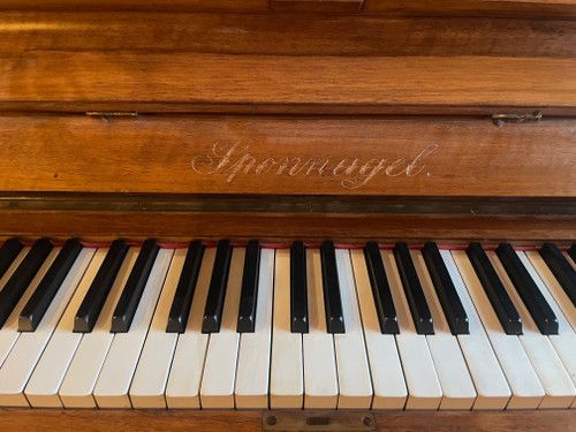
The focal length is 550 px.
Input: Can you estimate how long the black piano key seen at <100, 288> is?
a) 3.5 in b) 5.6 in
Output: a
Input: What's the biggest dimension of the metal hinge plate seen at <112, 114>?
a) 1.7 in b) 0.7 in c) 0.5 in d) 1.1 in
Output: a
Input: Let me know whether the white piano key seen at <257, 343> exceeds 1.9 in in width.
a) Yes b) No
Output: b
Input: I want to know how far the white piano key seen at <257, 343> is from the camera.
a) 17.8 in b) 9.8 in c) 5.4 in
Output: a
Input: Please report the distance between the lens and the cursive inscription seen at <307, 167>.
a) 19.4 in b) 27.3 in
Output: a
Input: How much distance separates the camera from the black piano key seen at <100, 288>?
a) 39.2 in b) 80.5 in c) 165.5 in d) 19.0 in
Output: d
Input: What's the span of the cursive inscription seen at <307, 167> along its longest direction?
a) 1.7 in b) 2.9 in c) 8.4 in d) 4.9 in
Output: c
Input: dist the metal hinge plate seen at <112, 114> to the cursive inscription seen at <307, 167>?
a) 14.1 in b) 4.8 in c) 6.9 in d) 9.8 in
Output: c
